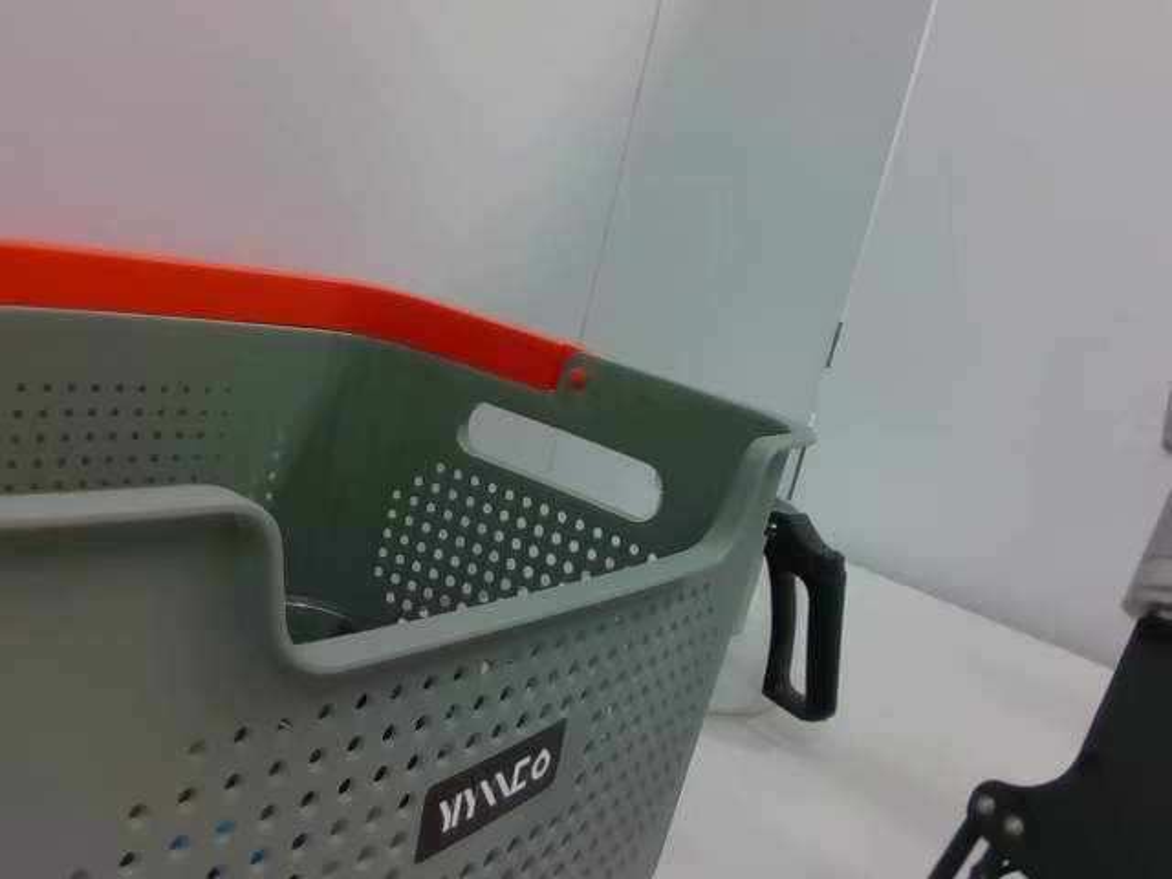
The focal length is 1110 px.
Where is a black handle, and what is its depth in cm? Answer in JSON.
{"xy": [795, 550], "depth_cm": 59.4}
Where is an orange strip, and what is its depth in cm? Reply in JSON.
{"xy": [43, 275], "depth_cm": 41.7}
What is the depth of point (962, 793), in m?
0.60
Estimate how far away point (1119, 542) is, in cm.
90.0
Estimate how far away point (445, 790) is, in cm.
27.6
